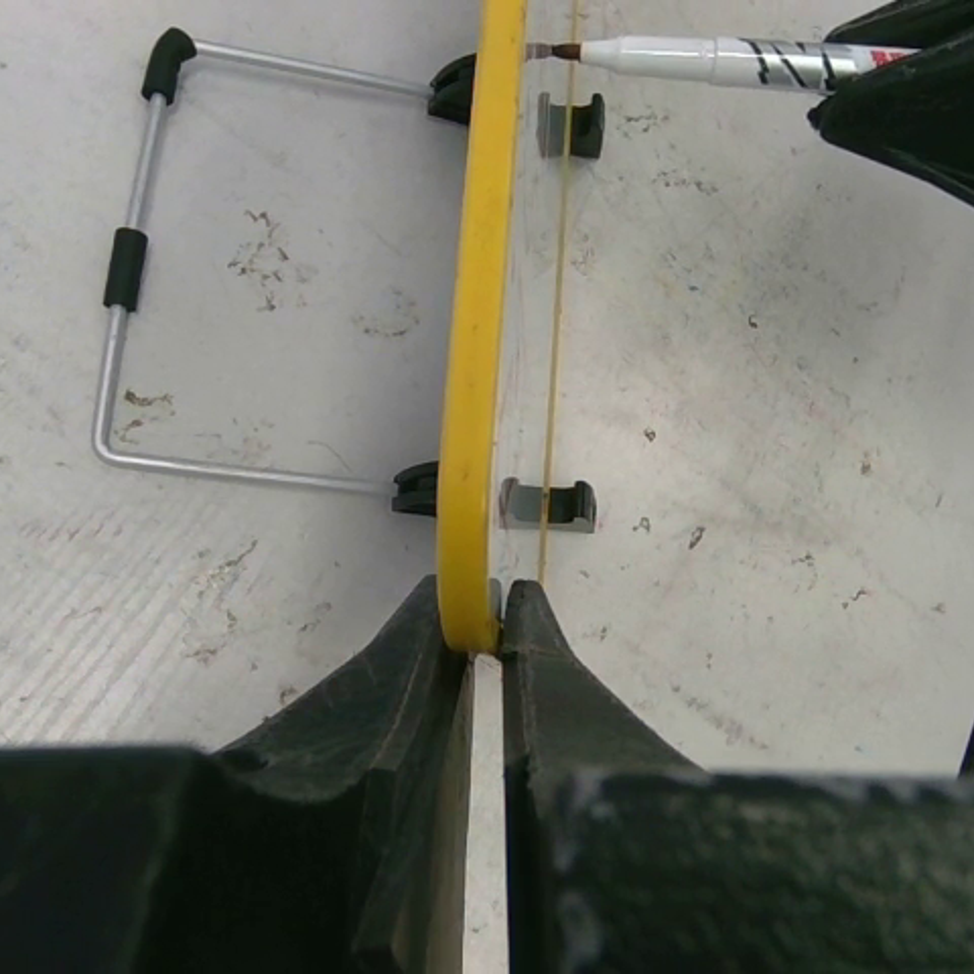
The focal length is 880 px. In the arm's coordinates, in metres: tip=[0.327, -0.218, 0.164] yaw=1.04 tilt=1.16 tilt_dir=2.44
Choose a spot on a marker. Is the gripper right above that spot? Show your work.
Marker: at (731, 61)
Where the gripper would land: (334, 652)
Offset right in the picture ≈ 0.053 m
Offset up in the picture ≈ 0.119 m
Picture right, in the arm's axes = (cos(yaw), sin(yaw)) = (cos(1.04), sin(1.04)) = (0.506, 0.862)
Picture up, in the arm's axes = (-sin(yaw), cos(yaw)) = (-0.862, 0.506)
Move = offset right × picture right + offset up × picture up = 0.053 × (0.506, 0.862) + 0.119 × (-0.862, 0.506) = (-0.076, 0.106) m
Target = tip + move = (0.327, -0.218) + (-0.076, 0.106) = (0.251, -0.112) m
Length of the move = √((-0.076)² + 0.106²) = 0.130 m
Lined up (within 0.02 m)? 0.130 ≥ 0.02, so no
